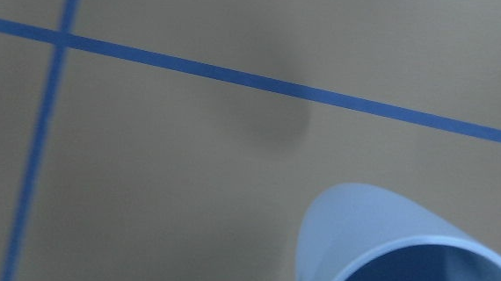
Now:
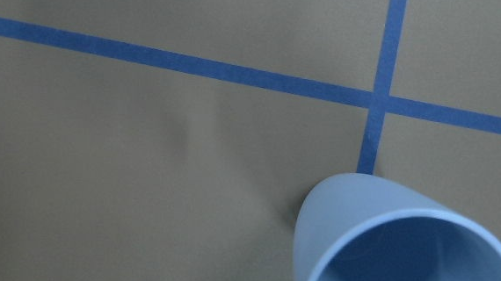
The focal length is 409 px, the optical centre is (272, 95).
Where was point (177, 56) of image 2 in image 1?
[424, 115]
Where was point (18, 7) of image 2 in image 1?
[316, 78]
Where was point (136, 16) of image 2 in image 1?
[397, 86]
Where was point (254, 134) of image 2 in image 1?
[475, 171]
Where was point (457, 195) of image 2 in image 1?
out of view
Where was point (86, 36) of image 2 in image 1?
[362, 99]
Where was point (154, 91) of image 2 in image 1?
[407, 139]
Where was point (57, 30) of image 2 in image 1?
[342, 95]
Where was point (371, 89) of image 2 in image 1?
out of view
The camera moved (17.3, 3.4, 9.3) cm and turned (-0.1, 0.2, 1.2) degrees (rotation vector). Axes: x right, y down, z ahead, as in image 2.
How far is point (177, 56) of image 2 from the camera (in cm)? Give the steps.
Same point in image 1: (424, 115)
Lens distortion: small
With the camera's turn undone = (424, 115) rotated by (0.1, -0.2, -1.2) degrees = (423, 111)
Shift in x = 423 − 177 = 246 px
Pixels from centre = 423 − 272 = 151 px
Depth = (focal length × move right − pixels from centre × move ahead) ÷ shift = (409 × 17.3 − 151 × 9.3) ÷ 246 = (7075.7 − 1404.3) ÷ 246 = 5671.4 ÷ 246 = 23.1 cm
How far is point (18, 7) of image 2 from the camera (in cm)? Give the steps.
Same point in image 1: (316, 78)
Lens distortion: small
With the camera's turn undone = (316, 78) rotated by (0.1, -0.2, -1.2) degrees = (314, 76)
Shift in x = 314 − 18 = 296 px
Pixels from centre = 314 − 272 = 42 px
Depth = (focal length × move right − pixels from centre × move ahead) ÷ shift = (409 × 17.3 − 42 × 9.3) ÷ 296 = (7075.7 − 390.6) ÷ 296 = 6685.1 ÷ 296 = 22.6 cm
